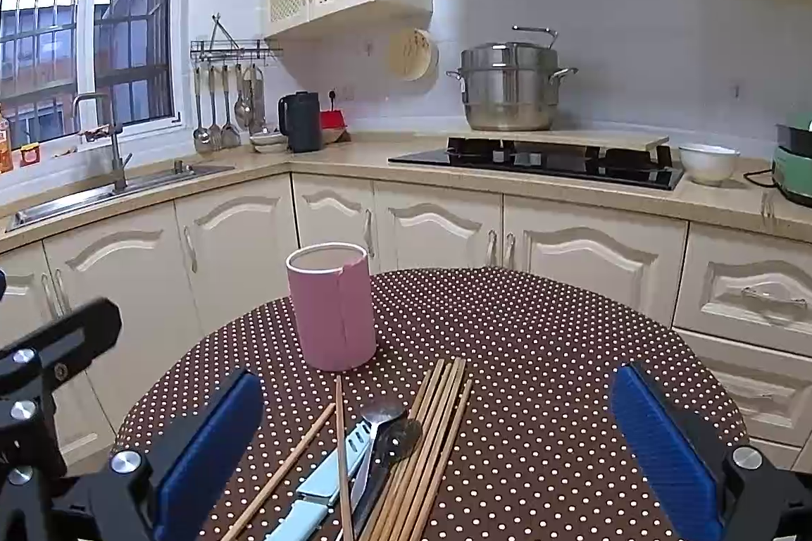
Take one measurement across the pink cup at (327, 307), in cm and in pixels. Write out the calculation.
Actual size: about 8.3 cm
Endpoints: (294, 311), (372, 303)
Apparent size = sqrt((372 - 294)^2 + (311 - 303)^2) = 78 px
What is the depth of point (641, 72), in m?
1.169
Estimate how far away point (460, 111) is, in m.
1.633
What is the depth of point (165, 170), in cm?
148.7
